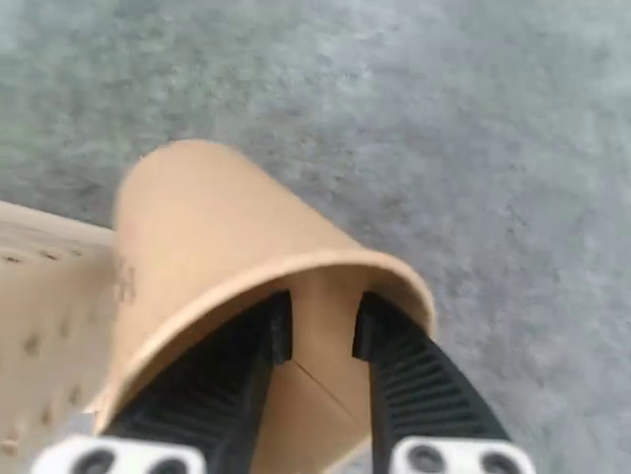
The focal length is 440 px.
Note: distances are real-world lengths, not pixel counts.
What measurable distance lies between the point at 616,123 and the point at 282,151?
131 millimetres

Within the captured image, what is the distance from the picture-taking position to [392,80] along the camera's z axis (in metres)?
0.174

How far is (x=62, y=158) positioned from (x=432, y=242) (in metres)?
0.150

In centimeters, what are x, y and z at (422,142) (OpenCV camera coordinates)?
(3.8, -3.7, 17.5)

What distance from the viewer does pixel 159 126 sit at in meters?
0.176

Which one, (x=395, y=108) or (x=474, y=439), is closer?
(x=474, y=439)

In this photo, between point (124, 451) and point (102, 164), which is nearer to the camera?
point (124, 451)

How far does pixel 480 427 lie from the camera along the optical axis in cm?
8.4

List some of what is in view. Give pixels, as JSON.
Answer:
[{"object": "tipped paper cup", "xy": [227, 227]}]

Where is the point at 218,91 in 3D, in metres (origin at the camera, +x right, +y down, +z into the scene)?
(-0.042, -0.057, 0.175)

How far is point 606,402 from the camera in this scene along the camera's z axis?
176 millimetres

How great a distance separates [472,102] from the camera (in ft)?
0.572

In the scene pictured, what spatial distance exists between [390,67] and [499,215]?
7.2cm

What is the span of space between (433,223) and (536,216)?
0.133 feet

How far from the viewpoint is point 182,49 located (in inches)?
6.89

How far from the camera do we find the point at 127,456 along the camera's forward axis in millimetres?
71

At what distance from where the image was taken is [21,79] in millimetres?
176
